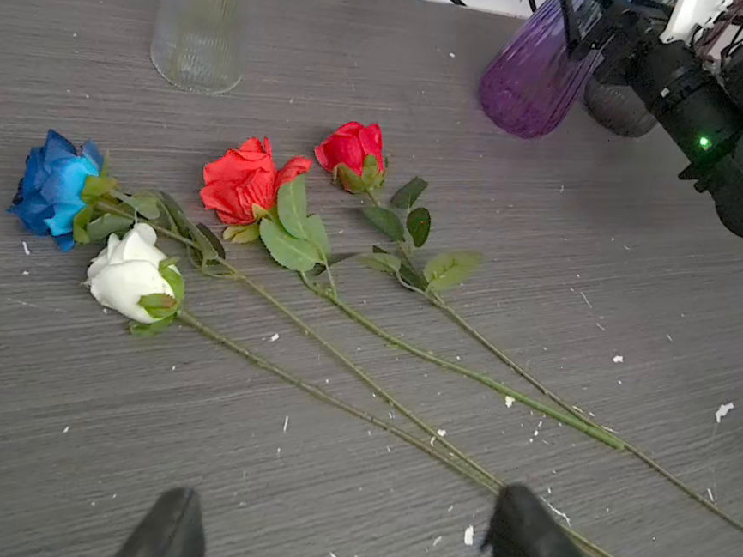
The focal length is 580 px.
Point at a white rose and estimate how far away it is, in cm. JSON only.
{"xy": [123, 275], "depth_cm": 35.9}
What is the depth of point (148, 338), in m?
0.39
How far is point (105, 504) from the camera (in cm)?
32.2
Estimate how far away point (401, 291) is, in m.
0.49
